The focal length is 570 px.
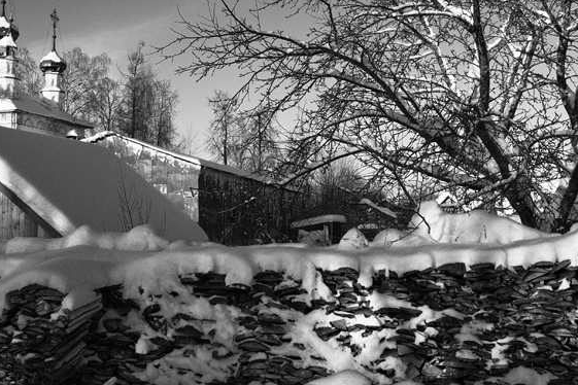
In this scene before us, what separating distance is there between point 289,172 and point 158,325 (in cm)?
212

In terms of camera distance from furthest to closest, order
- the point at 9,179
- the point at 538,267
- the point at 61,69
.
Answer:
the point at 61,69, the point at 9,179, the point at 538,267

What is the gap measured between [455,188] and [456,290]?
1683 mm

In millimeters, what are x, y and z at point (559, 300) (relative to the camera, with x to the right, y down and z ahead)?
(2280, 904, 4737)

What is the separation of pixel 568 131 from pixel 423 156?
1560 millimetres

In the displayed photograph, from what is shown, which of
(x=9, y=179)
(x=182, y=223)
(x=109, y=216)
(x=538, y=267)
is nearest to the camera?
(x=538, y=267)

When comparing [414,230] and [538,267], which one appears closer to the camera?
[538,267]

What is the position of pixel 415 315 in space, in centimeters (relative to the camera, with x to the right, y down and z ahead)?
(112, 109, 501)

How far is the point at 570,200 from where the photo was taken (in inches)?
246

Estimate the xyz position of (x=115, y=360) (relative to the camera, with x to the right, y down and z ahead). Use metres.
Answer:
(-1.64, 1.60, 5.45)

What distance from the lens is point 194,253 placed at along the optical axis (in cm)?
535

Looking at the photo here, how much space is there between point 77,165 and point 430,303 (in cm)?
793

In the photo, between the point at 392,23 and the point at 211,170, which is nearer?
the point at 392,23

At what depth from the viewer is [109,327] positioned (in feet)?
17.9

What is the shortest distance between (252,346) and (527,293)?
247cm

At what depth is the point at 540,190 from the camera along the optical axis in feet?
19.4

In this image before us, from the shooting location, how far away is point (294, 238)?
13.6 m

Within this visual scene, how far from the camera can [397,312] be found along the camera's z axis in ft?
16.4

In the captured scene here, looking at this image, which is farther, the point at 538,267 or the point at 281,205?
the point at 281,205

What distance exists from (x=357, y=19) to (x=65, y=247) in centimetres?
437

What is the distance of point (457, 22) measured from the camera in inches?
283

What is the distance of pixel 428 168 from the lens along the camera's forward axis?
627cm

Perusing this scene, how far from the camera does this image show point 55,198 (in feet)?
28.4
